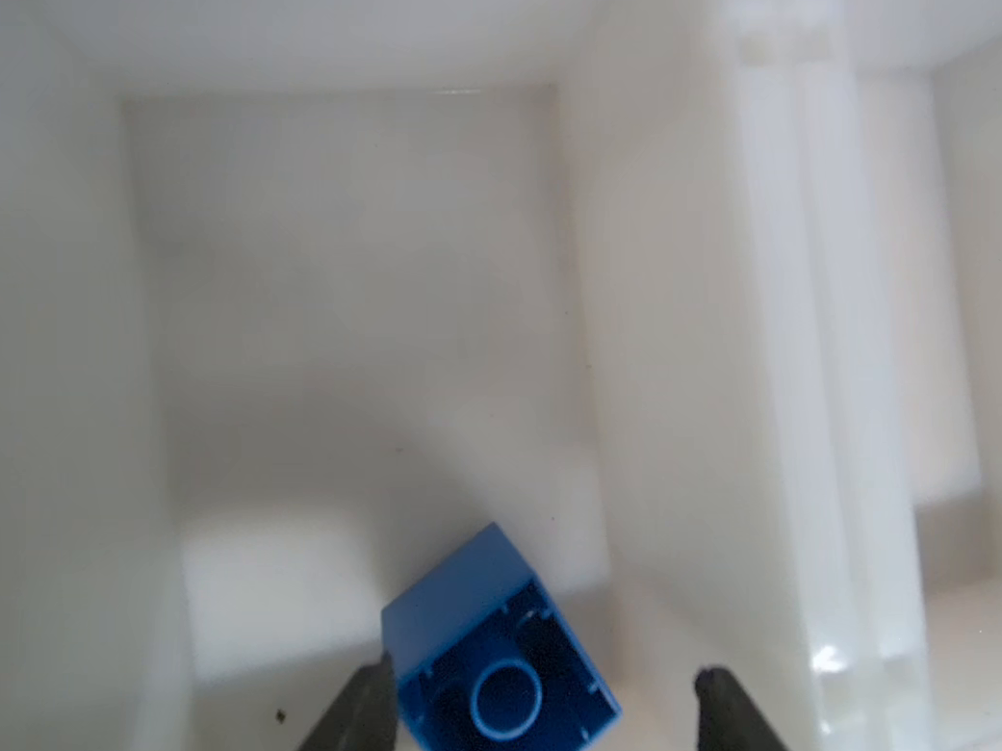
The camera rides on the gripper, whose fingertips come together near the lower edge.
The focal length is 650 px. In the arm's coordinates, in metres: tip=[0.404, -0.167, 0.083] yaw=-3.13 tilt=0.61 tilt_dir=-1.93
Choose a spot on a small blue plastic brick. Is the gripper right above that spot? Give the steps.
Small blue plastic brick: pixel (506, 700)
Where the gripper would land: (509, 649)
Error right in the picture ≈ 0.000 m
Error up in the picture ≈ -0.009 m
Picture right, in the arm's axes = (cos(yaw), sin(yaw)) = (cos(-3.13), sin(-3.13)) = (-1.000, -0.012)
Picture up, in the arm's axes = (-sin(yaw), cos(yaw)) = (0.012, -1.000)
Move = error right · picture right + error up · picture up = 0.000 · (-1.000, -0.012) + (-0.009) · (0.012, -1.000) = (0.000, 0.009) m
Target = tip + move = (0.404, -0.167) + (0.000, 0.009) = (0.404, -0.158) m
Distance to move = √(0.000² + 0.009²) = 0.009 m
Lined up (within 0.02 m)? 0.009 < 0.02, so yes
